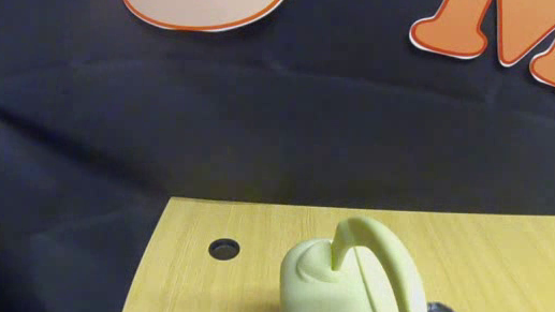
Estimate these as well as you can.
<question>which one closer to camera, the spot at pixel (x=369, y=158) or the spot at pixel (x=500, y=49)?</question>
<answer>The spot at pixel (x=500, y=49)</answer>
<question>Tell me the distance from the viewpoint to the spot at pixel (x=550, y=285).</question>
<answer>18.0 inches</answer>
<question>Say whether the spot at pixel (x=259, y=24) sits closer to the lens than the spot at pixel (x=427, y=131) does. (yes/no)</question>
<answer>Yes</answer>
